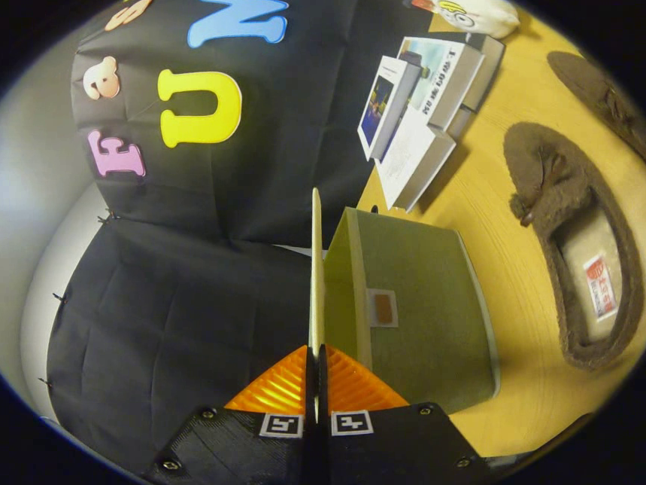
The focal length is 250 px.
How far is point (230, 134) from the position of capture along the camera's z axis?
69.2 centimetres

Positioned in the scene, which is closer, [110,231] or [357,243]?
[357,243]

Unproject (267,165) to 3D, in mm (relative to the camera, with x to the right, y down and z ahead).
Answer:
(-188, -303, 792)

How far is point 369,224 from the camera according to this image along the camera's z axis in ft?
0.859

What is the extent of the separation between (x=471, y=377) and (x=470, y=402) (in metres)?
0.031

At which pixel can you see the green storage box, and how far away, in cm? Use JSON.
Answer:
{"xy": [416, 308], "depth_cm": 20.7}

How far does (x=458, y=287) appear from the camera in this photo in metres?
0.236

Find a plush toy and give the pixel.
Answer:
(468,3)

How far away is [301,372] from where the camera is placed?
10.4 centimetres

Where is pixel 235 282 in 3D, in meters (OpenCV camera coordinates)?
(-0.363, 0.187, 0.971)

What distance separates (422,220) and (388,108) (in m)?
0.228

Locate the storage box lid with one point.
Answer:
(316, 270)

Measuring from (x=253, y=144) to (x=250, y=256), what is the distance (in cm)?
55.7

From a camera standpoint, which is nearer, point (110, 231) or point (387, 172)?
point (387, 172)

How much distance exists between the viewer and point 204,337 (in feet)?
2.625

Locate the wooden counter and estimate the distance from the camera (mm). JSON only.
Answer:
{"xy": [505, 285], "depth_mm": 206}

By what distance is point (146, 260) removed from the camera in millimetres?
942

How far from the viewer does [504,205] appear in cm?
21.8

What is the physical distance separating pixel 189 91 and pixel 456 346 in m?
0.921

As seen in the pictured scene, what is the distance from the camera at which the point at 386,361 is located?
0.169m

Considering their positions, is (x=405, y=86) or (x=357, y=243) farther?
(x=405, y=86)
